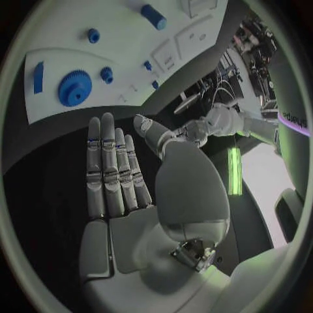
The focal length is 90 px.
The estimated depth of the spot at (114,82) from the camera is 168 mm.
In camera coordinates, the spot at (128,77) has a depth of 182 mm.
Depth-wise, of the spot at (136,88) and the spot at (152,86), the nearer is the spot at (136,88).
Of the spot at (160,73) and the spot at (131,62), the one in front from the camera's view is the spot at (131,62).
The spot at (148,75) lies at roughly 219 mm from the camera.
From the spot at (114,82) to the spot at (160,73) it is 158 mm.
